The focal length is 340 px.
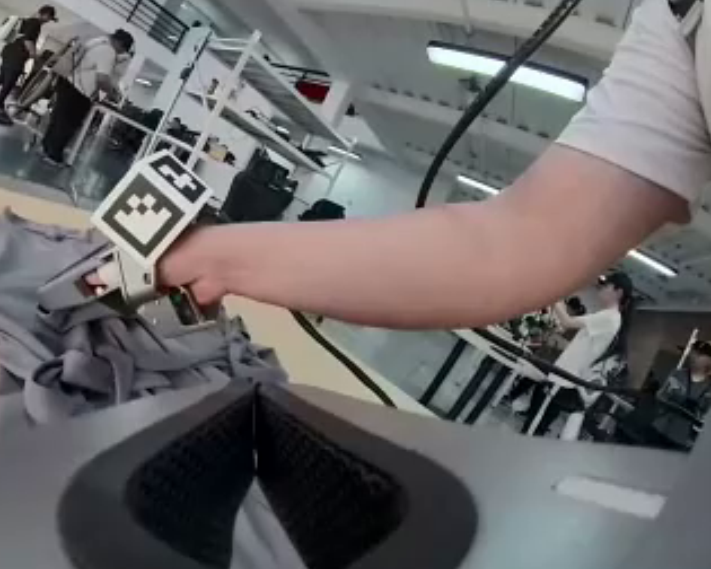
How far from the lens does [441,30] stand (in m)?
2.490

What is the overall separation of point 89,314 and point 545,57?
3.223 meters

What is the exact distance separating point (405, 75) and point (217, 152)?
2574 mm

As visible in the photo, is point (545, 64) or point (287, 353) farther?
point (545, 64)

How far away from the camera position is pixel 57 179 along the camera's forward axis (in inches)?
78.91

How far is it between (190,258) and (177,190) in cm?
6.5

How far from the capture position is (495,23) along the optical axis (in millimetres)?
1941

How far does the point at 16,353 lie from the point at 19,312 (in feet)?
0.194

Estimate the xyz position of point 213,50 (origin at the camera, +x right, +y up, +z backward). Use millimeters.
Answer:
(-1065, 1899, -2180)

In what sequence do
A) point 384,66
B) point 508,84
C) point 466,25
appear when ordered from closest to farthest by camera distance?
point 466,25 < point 508,84 < point 384,66

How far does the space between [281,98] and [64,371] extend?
10.464ft

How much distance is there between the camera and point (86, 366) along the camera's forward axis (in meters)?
0.245

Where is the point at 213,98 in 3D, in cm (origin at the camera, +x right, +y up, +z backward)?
(-96.9, 133.7, -205.1)

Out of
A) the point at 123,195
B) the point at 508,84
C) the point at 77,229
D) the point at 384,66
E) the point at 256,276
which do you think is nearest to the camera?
the point at 123,195

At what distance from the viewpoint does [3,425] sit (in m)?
0.165

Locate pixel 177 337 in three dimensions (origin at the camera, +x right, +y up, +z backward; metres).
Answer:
(-0.238, -0.081, -0.428)

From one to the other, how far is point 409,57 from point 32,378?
3.887 metres

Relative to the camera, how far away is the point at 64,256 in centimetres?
40.9

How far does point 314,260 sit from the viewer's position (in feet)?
0.976

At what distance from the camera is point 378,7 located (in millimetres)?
2221

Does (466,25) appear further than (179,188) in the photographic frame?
Yes

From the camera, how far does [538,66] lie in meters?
2.032

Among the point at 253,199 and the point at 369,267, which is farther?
the point at 253,199
